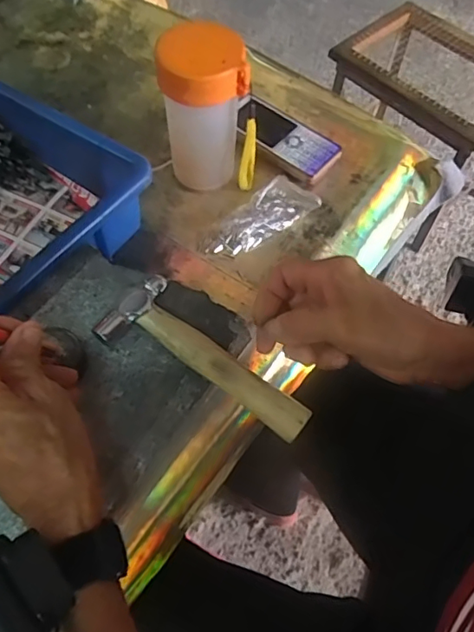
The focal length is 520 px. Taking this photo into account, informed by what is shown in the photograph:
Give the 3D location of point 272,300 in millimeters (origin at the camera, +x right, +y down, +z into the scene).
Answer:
(23, -10, 342)

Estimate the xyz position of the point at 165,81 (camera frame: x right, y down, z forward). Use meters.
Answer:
(-0.055, -0.181, 0.401)

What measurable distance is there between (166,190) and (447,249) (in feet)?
2.75

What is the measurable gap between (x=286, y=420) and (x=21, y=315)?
20.0cm

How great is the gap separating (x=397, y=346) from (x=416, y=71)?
4.687 ft

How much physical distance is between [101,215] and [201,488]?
224 millimetres

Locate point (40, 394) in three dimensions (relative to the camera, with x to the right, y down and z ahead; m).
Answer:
(-0.096, 0.038, 0.251)

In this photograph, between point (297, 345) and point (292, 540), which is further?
point (292, 540)

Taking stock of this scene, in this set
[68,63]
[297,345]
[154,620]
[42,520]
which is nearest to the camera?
[42,520]

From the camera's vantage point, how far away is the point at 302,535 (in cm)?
84.7

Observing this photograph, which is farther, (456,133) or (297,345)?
(456,133)

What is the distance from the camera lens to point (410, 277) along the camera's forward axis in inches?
44.39

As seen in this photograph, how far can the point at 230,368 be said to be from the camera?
0.33 meters

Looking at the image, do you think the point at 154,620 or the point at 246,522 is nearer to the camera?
the point at 154,620

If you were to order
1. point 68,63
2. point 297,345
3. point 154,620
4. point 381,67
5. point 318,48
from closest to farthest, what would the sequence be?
point 297,345 → point 154,620 → point 68,63 → point 381,67 → point 318,48

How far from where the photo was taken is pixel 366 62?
0.98 meters

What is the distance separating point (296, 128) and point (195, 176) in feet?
0.40

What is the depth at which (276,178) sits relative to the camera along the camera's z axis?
51.2cm

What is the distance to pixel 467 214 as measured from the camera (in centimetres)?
121.1

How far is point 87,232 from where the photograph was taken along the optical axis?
1.296 ft

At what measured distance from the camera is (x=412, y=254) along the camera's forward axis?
115.1cm

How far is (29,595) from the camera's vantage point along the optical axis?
19.5cm

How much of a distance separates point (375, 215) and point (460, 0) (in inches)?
60.64
